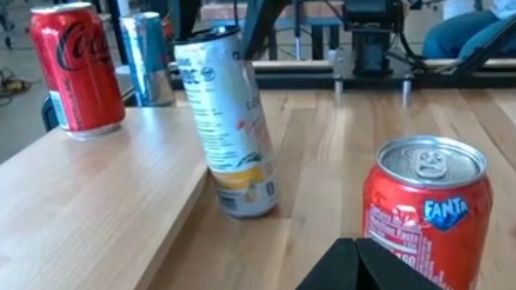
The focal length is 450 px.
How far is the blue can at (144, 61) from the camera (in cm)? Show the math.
True size ≈ 4.9 cm
Edge pixels: (129, 64), (166, 57)
Size in pixels = √((166 − 129)² + (64 − 57)²) = 38 px
Depth = focal length × true size / size in pixels = 450 × 4.9 / 38 = 58.0 cm
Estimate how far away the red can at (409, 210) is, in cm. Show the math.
True size ≈ 6.1 cm
Edge pixels: (364, 200), (487, 228)
Size in pixels = √((487 − 364)² + (228 − 200)²) = 126 px
Depth = focal length × true size / size in pixels = 450 × 6.1 / 126 = 21.8 cm
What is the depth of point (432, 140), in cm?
24.3
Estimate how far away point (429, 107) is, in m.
0.650
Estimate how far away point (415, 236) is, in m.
0.209
